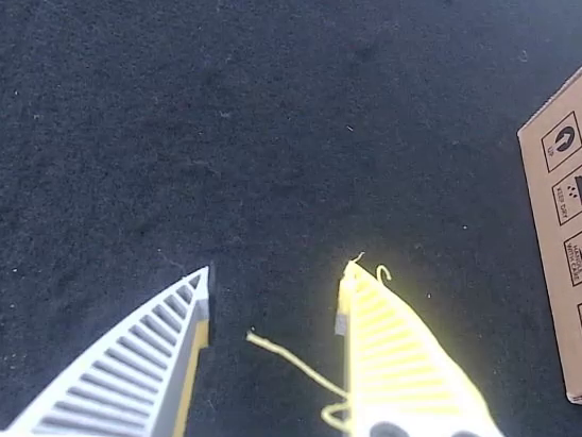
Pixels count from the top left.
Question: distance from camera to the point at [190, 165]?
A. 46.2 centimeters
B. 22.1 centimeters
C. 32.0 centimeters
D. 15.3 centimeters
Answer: B

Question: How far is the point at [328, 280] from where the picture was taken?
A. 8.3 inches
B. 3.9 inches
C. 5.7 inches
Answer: A

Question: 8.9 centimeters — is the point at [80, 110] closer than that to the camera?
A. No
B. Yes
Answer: A

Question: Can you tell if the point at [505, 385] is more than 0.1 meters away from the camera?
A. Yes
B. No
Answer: A

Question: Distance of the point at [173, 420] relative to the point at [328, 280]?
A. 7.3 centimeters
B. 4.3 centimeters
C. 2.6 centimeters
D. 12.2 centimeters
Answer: D

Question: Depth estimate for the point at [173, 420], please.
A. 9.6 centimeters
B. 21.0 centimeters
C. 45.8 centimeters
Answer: A

